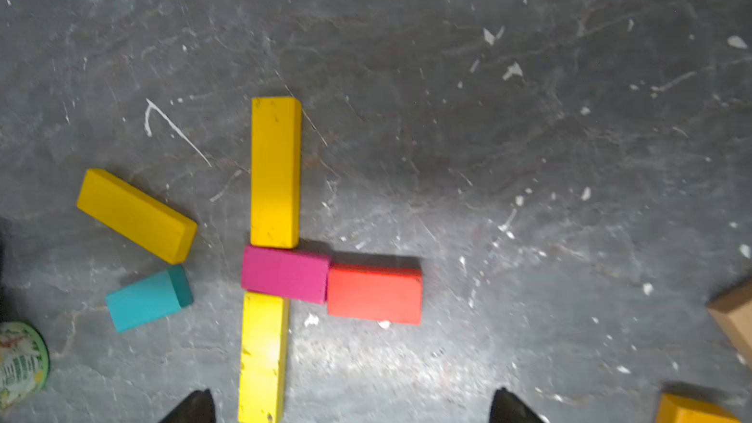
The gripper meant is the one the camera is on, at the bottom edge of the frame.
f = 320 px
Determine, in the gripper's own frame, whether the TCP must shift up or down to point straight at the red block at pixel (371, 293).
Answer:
down
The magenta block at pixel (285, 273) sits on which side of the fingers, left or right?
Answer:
left
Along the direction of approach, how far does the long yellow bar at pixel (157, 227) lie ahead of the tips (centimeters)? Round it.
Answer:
14
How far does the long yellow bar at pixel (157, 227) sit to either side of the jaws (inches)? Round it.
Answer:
left 6
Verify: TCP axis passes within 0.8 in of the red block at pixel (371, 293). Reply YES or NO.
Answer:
NO
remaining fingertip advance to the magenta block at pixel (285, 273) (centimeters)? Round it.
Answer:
11
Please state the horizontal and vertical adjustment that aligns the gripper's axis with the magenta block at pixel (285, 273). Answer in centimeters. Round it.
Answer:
left 5, then down 4
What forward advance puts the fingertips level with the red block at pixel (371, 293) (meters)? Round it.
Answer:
0.10
